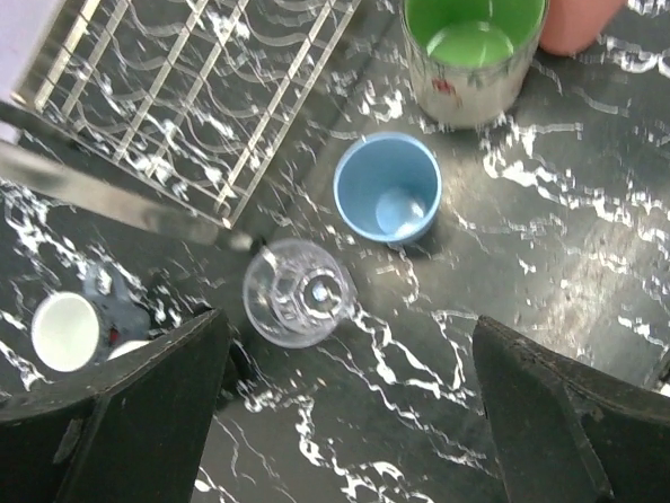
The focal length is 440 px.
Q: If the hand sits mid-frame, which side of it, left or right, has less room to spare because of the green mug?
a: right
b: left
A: a
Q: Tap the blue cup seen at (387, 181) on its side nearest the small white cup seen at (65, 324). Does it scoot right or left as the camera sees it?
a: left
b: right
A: b
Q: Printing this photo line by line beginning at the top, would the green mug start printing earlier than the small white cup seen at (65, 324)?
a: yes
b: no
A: a
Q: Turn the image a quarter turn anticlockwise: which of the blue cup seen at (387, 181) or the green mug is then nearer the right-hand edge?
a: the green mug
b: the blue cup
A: b
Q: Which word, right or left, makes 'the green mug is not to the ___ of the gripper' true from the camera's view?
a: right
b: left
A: b
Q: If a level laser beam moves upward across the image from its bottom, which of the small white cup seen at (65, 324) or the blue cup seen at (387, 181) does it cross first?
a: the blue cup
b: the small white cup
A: b
